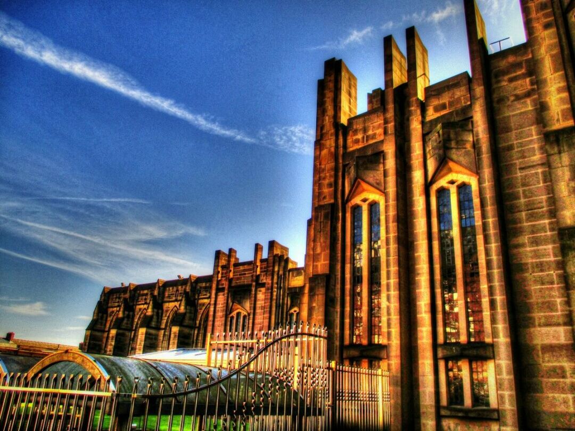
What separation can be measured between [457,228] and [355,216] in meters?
4.04

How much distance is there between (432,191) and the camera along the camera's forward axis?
14250mm

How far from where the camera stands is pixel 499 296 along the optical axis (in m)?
11.5

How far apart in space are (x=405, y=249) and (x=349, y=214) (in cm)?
286

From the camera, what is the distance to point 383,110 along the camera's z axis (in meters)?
16.4

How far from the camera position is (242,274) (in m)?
31.4

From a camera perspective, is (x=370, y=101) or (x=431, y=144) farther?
(x=370, y=101)

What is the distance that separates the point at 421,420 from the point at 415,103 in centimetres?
1016

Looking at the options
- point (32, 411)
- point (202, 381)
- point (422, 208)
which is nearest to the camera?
point (32, 411)

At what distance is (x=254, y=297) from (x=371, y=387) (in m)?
18.6

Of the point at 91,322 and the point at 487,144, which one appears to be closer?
the point at 487,144

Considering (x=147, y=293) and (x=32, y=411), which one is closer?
(x=32, y=411)

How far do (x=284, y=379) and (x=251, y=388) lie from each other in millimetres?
1408

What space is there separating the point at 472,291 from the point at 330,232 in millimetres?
5429

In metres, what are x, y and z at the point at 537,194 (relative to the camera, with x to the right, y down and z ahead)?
(6.88, -0.58, 12.04)

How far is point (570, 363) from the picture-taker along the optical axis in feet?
34.2

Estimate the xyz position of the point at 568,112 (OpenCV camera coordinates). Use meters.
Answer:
(7.54, -2.78, 11.75)

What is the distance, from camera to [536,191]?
39.6 ft

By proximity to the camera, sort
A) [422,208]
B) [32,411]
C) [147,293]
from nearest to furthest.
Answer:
[32,411] → [422,208] → [147,293]

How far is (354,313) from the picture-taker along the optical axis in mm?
15070

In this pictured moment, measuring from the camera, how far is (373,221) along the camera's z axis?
1570 cm

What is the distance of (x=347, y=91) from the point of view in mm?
18781

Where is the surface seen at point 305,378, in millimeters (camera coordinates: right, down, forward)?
(360, 3284, 8852)
